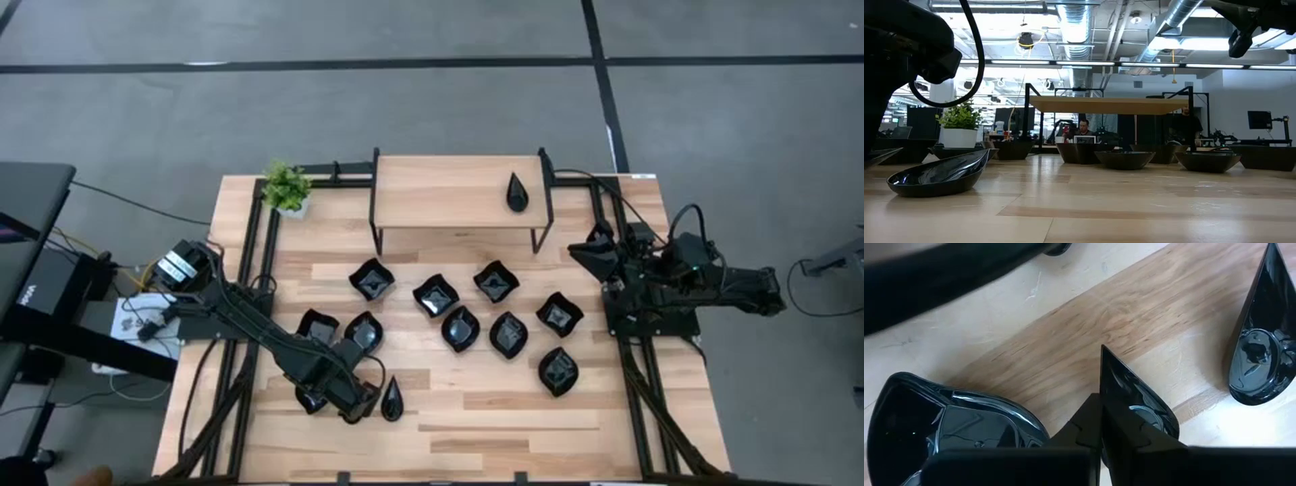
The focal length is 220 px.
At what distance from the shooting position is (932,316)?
0.351ft

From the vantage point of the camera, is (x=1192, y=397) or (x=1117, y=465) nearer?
(x=1117, y=465)

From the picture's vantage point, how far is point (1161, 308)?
0.12 m

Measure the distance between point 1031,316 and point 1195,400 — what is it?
0.378ft

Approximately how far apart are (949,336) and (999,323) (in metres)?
0.03

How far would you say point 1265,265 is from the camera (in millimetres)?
98

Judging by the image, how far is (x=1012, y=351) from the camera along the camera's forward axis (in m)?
0.12

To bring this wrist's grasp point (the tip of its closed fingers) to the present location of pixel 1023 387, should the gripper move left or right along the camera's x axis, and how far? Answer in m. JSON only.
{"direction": "left", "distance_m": 0.043}

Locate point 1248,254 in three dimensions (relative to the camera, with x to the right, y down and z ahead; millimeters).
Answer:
(90, -61, 117)

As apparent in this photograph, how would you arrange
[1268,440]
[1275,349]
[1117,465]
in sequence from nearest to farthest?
[1117,465] < [1275,349] < [1268,440]

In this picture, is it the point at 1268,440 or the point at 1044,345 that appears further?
the point at 1268,440

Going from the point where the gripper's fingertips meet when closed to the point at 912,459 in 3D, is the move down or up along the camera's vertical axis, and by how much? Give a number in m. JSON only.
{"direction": "down", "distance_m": 0.025}

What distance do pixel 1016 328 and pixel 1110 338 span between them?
5.1 cm

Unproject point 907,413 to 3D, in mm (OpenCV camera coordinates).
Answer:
(-78, 21, 98)

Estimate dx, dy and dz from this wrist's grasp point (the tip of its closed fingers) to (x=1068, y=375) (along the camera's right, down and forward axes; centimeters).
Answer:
(-1.8, -1.4, 1.6)

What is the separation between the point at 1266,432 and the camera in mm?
159

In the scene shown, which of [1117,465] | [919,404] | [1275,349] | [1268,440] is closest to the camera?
[1117,465]

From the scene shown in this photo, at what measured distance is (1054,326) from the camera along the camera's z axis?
0.386ft

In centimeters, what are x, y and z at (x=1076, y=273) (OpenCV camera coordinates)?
(-0.2, -4.8, 11.1)

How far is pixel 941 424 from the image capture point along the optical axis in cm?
10.4

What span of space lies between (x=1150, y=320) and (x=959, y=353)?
0.10 m

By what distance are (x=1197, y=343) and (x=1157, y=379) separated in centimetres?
3.1

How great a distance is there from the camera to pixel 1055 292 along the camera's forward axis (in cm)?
11.2

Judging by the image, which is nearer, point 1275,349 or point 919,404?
point 919,404

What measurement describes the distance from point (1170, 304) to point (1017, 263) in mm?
83

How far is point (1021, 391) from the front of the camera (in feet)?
0.41

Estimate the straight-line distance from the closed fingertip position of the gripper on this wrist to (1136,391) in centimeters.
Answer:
2.5
